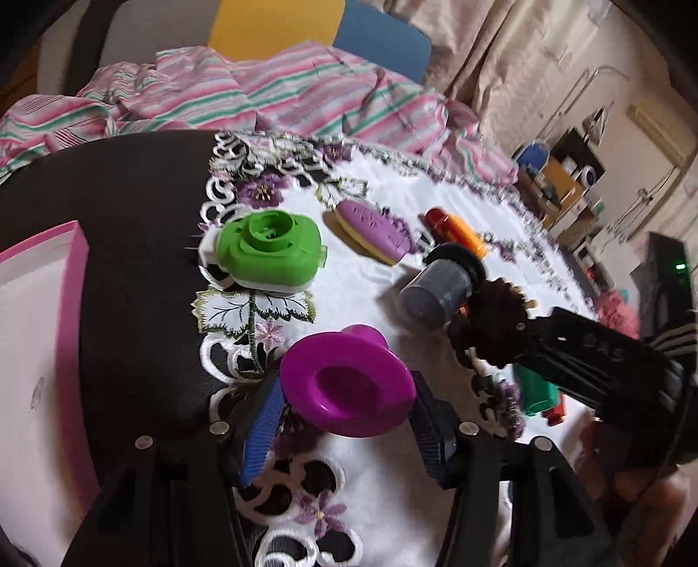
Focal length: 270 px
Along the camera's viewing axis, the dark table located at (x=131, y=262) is 0.15 meters out.
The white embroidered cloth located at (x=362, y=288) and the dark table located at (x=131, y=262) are 0.18 meters apart.
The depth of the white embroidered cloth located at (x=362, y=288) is 0.21 meters.
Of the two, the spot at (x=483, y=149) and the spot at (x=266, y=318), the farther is the spot at (x=483, y=149).
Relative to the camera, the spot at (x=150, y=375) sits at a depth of 0.12 meters.
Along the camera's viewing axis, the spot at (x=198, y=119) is 0.35 meters out.
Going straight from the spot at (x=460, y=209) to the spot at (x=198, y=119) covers 0.49 meters.
